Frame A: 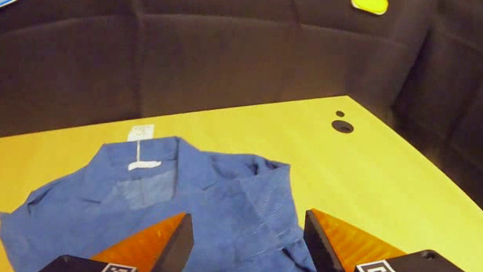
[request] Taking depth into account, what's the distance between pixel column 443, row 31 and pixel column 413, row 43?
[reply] 14.7 centimeters.
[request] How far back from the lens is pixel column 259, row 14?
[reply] 43.3 centimeters.
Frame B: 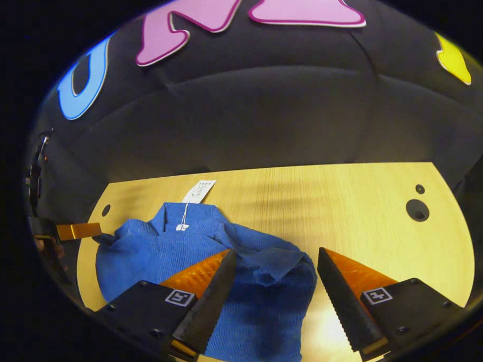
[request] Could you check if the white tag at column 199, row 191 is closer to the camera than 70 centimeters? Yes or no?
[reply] Yes.
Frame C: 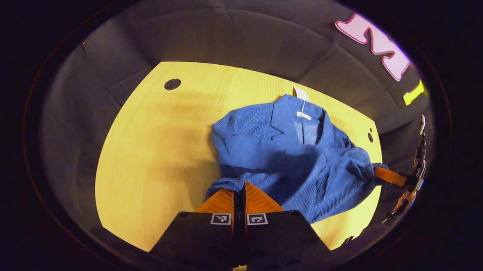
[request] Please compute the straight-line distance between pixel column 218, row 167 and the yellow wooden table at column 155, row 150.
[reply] 17.4 centimeters.
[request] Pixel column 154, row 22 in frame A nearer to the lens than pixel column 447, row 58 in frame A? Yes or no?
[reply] Yes.
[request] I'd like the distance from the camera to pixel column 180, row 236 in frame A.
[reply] 12.0 centimeters.
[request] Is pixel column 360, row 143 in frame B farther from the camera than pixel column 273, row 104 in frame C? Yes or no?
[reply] No.
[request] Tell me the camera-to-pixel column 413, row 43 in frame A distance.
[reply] 66.5 centimeters.
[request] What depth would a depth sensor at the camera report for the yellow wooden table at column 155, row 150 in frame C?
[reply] 28.6 centimeters.
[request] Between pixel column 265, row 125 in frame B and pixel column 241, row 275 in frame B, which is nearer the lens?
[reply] Pixel column 241, row 275 in frame B.
